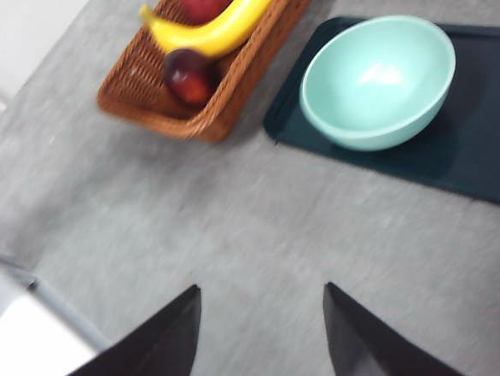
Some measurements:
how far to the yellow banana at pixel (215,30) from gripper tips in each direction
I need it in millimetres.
left by 52 mm, up by 97 mm, forward by 383 mm
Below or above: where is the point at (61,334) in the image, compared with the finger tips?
below
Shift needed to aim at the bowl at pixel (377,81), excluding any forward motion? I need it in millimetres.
right by 112 mm, up by 47 mm
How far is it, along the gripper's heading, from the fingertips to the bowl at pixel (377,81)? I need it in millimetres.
approx. 285 mm
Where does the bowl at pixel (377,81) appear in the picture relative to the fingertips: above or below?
above
